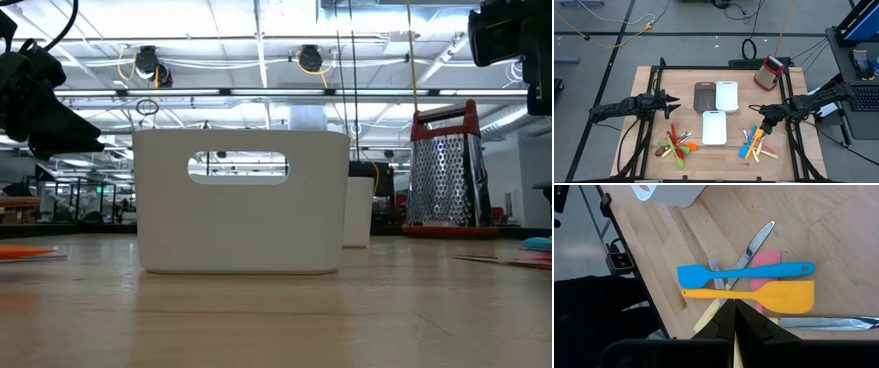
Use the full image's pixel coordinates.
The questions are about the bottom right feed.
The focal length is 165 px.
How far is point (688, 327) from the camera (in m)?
0.327
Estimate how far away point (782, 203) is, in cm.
20.7
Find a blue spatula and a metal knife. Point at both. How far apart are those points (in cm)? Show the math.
Blue spatula: pixel (742, 272), depth ≈ 23.1 cm
Metal knife: pixel (749, 249), depth ≈ 23.6 cm
Gap across the image ≈ 3.5 cm
Depth gap = 23.6 - 23.1 = 0.5 cm
Straight-line distance = √(gap across the image² + depth gap²) = √(3.5² + 0.5²) = 3.5 cm
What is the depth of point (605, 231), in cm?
207.0
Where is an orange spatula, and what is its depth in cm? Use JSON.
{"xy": [757, 294], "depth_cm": 22.2}
